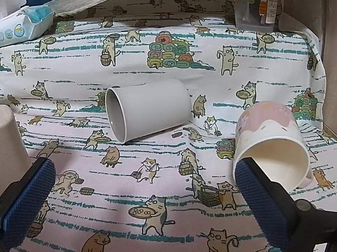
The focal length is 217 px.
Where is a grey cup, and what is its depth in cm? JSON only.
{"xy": [147, 110], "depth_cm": 28.5}
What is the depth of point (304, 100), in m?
0.35
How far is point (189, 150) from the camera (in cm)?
27.6
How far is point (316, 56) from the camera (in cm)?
29.5
